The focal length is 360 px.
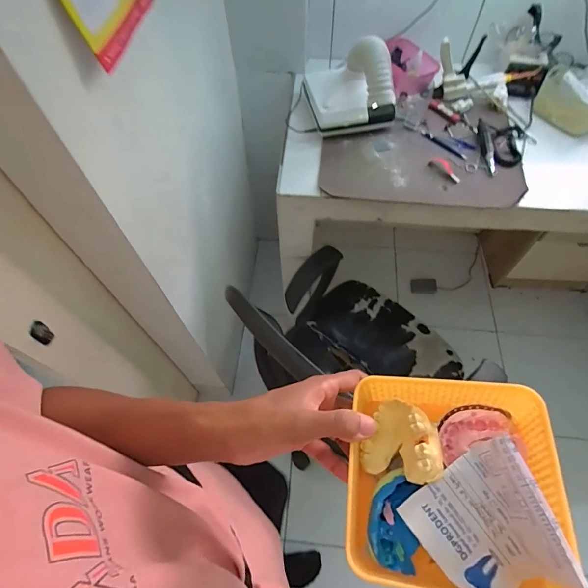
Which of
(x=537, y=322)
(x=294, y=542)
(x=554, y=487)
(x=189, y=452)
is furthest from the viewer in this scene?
(x=537, y=322)

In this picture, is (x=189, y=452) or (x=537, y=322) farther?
(x=537, y=322)

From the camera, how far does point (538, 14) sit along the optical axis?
93.9cm

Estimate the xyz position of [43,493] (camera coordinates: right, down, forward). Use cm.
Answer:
(-14.0, 11.2, 20.2)

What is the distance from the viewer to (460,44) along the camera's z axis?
104.6 cm

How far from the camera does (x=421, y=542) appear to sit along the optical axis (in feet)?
0.811

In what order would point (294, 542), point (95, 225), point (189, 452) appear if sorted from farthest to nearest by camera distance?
point (294, 542) → point (95, 225) → point (189, 452)

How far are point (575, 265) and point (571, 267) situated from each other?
17 millimetres

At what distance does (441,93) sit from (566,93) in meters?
0.298

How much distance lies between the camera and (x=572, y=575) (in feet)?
0.648

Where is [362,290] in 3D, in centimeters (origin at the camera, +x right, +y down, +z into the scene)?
(22.0, -1.0, 115.2)

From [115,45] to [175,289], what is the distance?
16.96 inches

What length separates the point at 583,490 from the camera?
1.242 metres

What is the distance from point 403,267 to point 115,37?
1.407 m

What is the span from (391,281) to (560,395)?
0.767 meters

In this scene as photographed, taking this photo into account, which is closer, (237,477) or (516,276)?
(237,477)

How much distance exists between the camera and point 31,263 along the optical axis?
0.530 metres

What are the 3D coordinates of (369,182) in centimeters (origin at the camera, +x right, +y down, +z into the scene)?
(17.8, -26.1, 84.9)

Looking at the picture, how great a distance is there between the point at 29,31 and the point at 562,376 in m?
1.814

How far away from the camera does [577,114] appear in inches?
35.81

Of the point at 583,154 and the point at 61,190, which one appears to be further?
the point at 583,154

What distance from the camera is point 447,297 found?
1.583 meters

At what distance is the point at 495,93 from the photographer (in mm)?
941
